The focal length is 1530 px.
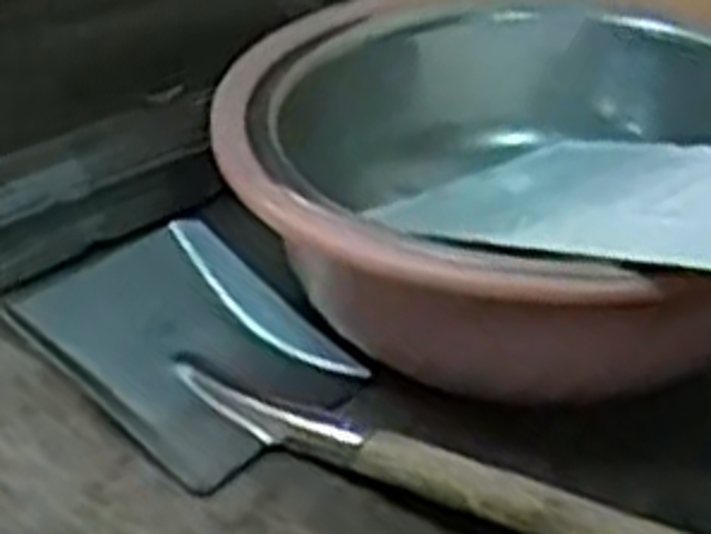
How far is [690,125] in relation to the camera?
3.225 feet

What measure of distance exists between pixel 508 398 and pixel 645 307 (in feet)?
0.43

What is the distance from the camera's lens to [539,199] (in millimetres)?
894

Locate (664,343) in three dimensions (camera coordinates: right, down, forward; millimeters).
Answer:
(161, 40, 790)

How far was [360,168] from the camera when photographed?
3.210 ft

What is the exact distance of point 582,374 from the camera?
2.677 feet

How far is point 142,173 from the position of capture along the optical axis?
996mm

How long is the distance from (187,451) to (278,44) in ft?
0.98

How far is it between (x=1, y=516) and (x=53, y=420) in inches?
3.18

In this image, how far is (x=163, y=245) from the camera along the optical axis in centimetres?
94.4

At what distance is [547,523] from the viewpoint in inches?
28.02

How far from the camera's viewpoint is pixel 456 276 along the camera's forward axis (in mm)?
755

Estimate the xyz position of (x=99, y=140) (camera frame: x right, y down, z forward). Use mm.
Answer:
(-160, -79, 985)

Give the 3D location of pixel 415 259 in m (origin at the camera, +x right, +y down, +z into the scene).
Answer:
(0.030, -0.003, 0.766)

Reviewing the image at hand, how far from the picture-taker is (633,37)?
3.276 ft

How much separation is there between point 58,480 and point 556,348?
274 millimetres

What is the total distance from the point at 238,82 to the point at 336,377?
0.19 metres
